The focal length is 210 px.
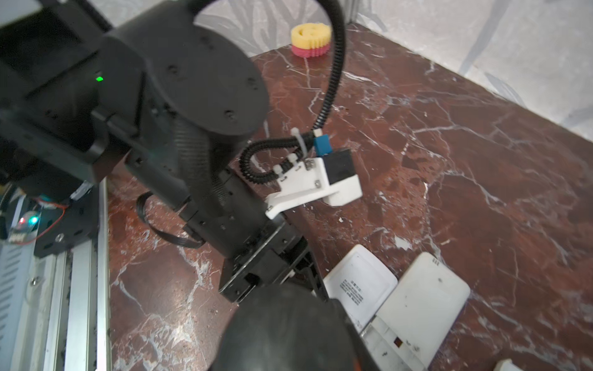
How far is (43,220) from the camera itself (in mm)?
289

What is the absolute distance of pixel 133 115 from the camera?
10.9 centimetres

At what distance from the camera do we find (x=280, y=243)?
0.490 feet

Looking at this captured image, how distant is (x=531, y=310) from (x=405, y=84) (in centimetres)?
39.8

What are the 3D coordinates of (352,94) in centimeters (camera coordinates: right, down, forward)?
(11.5, -17.7, 44.6)

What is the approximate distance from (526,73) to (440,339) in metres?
0.495

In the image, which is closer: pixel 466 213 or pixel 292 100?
pixel 466 213

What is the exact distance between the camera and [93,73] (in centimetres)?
12.9

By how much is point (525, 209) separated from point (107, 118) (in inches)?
17.52

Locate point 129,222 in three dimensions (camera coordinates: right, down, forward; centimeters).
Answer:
(-24.0, 4.9, 29.6)

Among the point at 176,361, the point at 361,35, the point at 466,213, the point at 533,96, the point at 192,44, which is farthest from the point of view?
the point at 361,35

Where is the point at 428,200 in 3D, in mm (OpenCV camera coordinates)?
(183, 20, 300)

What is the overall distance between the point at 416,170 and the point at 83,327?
1.520 feet

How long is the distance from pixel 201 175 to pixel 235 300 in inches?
3.63

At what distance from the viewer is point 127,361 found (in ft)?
0.679

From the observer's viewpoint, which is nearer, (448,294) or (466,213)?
(448,294)

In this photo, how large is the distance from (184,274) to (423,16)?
71.3 cm

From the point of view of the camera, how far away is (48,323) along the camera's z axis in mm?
227

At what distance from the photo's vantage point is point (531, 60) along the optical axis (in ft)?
1.323

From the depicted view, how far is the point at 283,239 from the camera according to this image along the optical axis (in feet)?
0.495

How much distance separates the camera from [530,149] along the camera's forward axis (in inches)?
13.61

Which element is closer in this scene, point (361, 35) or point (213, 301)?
point (213, 301)

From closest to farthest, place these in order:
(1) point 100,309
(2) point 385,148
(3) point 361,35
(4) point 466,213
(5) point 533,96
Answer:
(1) point 100,309, (4) point 466,213, (2) point 385,148, (5) point 533,96, (3) point 361,35
